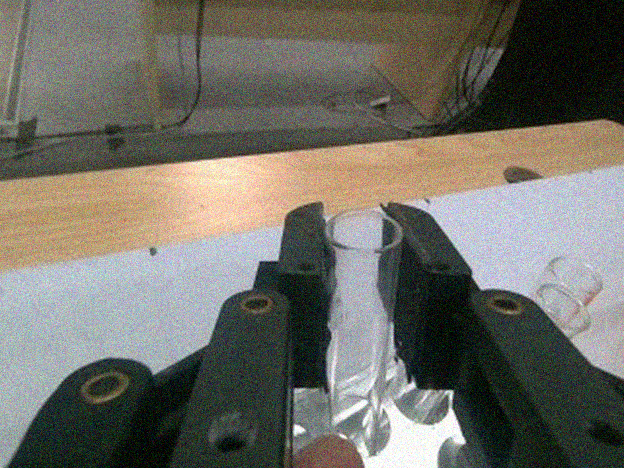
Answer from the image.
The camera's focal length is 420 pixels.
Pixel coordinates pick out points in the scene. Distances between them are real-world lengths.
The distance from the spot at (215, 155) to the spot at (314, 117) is 0.49 m.
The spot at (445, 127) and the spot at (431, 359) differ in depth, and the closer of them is the spot at (431, 359).
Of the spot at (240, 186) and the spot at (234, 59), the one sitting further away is the spot at (234, 59).
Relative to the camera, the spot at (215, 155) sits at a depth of 1.44 m.
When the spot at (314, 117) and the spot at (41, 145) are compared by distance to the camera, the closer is the spot at (41, 145).
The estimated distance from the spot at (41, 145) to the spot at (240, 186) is 1.30 m.
